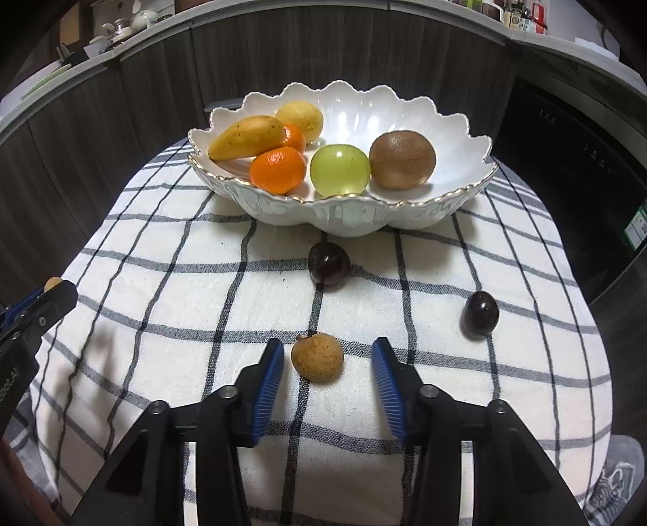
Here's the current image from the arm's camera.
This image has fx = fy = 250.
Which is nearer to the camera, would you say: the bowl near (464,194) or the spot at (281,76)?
The bowl near (464,194)
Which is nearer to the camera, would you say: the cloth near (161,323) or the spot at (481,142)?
The cloth near (161,323)
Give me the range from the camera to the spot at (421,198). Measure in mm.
204 millimeters
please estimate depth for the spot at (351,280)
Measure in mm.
166 millimeters
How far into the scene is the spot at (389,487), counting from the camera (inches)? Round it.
4 inches
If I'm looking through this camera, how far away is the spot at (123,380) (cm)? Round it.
11 centimeters
